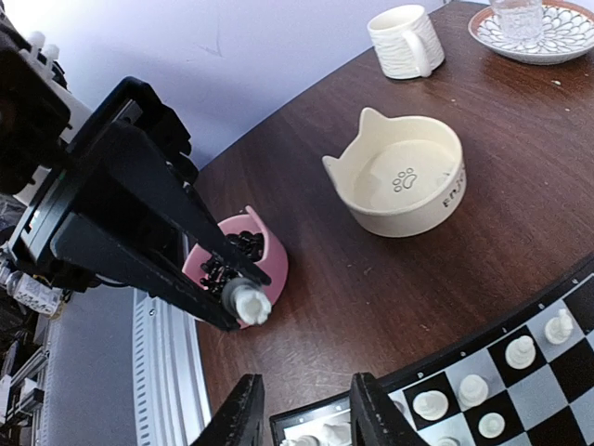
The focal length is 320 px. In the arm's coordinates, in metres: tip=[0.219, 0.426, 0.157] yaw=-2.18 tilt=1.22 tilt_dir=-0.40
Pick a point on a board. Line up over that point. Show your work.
Board: at (543, 400)
Where the gripper would land: (406, 419)
Error right in the picture ≈ 0.094 m
Error up in the picture ≈ -0.014 m (measured parallel to the ground, though from here the point appears above the landing spot)
Picture right, in the arm's axes = (cos(yaw), sin(yaw)) = (cos(-2.18), sin(-2.18)) = (-0.572, -0.820)
Picture up, in the arm's axes = (-sin(yaw), cos(yaw)) = (0.820, -0.572)
Move = error right * picture right + error up * picture up = 0.094 * (-0.572, -0.820) + (-0.014) * (0.820, -0.572) = (-0.065, -0.069) m
Goal = tip + move = (0.219, 0.426) + (-0.065, -0.069) = (0.154, 0.357) m
Distance to move = sqrt((-0.065)^2 + (-0.069)^2) = 0.095 m
Already lined up (within 0.02 m)? 0.095 >= 0.02, so no
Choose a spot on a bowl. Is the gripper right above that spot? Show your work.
Bowl: at (399, 177)
Where the gripper would land: (406, 419)
Error right in the picture ≈ 0.040 m (measured parallel to the ground, though from here the point appears left of the landing spot)
Error up in the picture ≈ 0.217 m
Picture right, in the arm's axes = (cos(yaw), sin(yaw)) = (cos(-2.18), sin(-2.18)) = (-0.572, -0.820)
Picture up, in the arm's axes = (-sin(yaw), cos(yaw)) = (0.820, -0.572)
Move = error right * picture right + error up * picture up = 0.040 * (-0.572, -0.820) + 0.217 * (0.820, -0.572) = (0.155, -0.157) m
Goal = tip + move = (0.219, 0.426) + (0.155, -0.157) = (0.374, 0.269) m
Distance to move = sqrt(0.155^2 + (-0.157)^2) = 0.221 m
Lined up (within 0.02 m)? 0.221 >= 0.02, so no
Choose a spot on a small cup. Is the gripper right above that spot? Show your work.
Small cup: at (409, 50)
Where the gripper would land: (406, 419)
Error right in the picture ≈ 0.124 m
Error up in the picture ≈ 0.402 m
Picture right, in the arm's axes = (cos(yaw), sin(yaw)) = (cos(-2.18), sin(-2.18)) = (-0.572, -0.820)
Picture up, in the arm's axes = (-sin(yaw), cos(yaw)) = (0.820, -0.572)
Move = error right * picture right + error up * picture up = 0.124 * (-0.572, -0.820) + 0.402 * (0.820, -0.572) = (0.259, -0.332) m
Goal = tip + move = (0.219, 0.426) + (0.259, -0.332) = (0.478, 0.094) m
Distance to move = sqrt(0.259^2 + (-0.332)^2) = 0.421 m
Lined up (within 0.02 m)? 0.421 >= 0.02, so no
